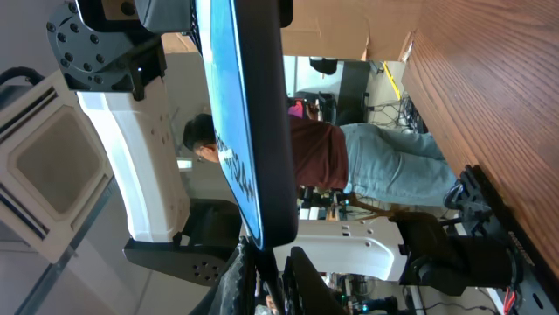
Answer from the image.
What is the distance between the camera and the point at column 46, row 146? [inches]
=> 76.1 in
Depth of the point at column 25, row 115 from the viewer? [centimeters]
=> 175.6 cm
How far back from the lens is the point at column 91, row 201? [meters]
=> 2.410 m
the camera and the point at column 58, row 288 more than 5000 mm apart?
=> no
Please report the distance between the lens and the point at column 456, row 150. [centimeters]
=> 50.4 cm
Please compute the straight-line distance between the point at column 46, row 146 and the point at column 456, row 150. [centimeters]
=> 238.3 cm
